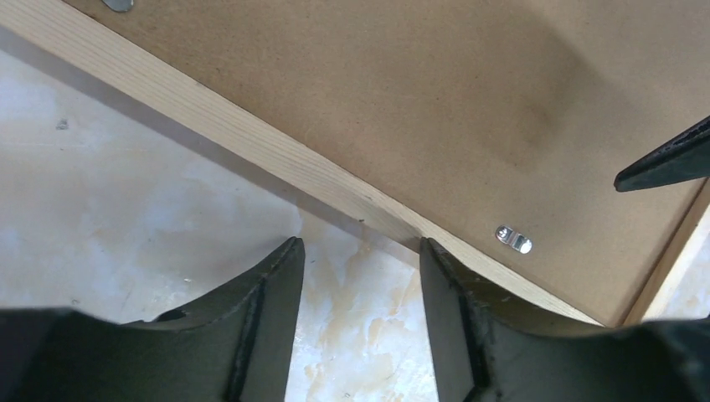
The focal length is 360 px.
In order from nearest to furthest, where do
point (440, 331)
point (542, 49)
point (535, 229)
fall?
point (440, 331), point (542, 49), point (535, 229)

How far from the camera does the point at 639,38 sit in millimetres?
180

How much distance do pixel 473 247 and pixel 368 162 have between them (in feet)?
0.224

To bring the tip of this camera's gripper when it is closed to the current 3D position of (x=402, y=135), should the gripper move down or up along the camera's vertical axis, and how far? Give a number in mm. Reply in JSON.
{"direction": "up", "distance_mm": 46}

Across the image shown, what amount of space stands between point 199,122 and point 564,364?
0.379 ft

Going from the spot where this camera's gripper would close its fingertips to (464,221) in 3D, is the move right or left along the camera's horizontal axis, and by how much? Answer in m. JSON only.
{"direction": "right", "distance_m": 0.048}

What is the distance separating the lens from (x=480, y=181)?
167 mm

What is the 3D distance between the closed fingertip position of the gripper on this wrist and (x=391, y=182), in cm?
3.0

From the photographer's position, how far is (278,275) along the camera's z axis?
10.6 cm

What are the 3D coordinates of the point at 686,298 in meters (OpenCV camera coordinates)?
(0.217, 0.065, 0.238)

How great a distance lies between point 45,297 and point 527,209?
0.674ft

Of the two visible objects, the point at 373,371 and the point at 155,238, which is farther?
the point at 373,371

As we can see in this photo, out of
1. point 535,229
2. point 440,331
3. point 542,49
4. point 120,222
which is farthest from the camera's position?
point 535,229

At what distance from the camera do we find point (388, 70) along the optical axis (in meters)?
0.142

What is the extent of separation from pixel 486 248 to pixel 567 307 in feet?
0.193

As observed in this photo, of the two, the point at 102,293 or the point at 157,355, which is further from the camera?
the point at 102,293

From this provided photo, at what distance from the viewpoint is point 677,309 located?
0.238 meters

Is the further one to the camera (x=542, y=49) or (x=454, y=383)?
(x=542, y=49)

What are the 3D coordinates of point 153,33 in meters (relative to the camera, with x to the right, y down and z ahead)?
(-0.067, -0.054, 0.116)

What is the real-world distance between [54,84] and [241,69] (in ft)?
0.198

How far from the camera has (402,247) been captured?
172mm

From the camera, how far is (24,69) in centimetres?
11.5

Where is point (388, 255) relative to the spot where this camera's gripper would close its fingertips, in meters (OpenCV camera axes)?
(0.013, 0.006, 0.021)

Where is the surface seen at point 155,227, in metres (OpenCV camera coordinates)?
(-0.078, 0.010, 0.136)

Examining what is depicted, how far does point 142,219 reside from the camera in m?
0.134

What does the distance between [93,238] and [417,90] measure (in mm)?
135

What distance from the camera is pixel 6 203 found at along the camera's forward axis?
0.120 m
